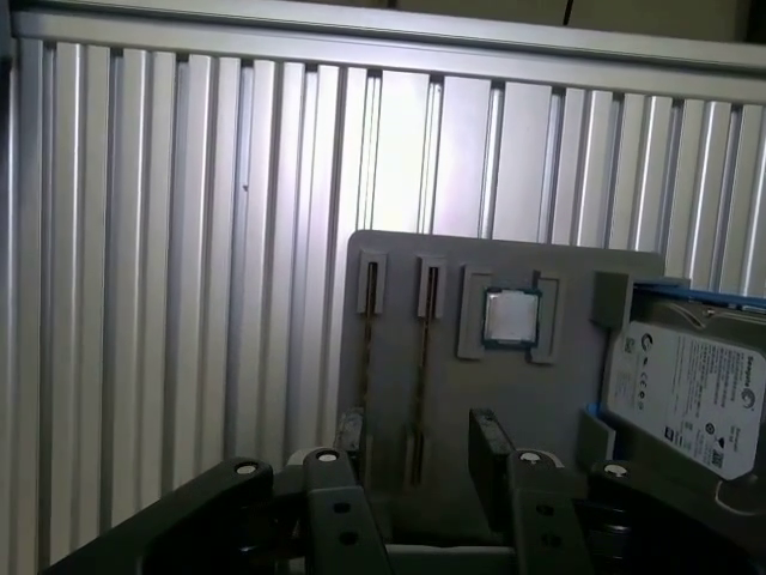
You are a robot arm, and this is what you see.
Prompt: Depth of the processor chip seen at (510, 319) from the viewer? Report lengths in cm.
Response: 29.1 centimeters.

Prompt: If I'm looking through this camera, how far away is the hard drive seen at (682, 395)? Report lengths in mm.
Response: 231 millimeters.

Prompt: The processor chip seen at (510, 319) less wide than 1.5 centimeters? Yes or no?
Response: No.

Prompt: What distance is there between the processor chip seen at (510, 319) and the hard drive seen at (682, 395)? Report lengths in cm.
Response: 9.8 centimeters.

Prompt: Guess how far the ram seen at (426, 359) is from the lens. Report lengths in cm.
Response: 29.8 centimeters.

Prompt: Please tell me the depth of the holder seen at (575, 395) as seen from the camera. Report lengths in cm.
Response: 30.7 centimeters.

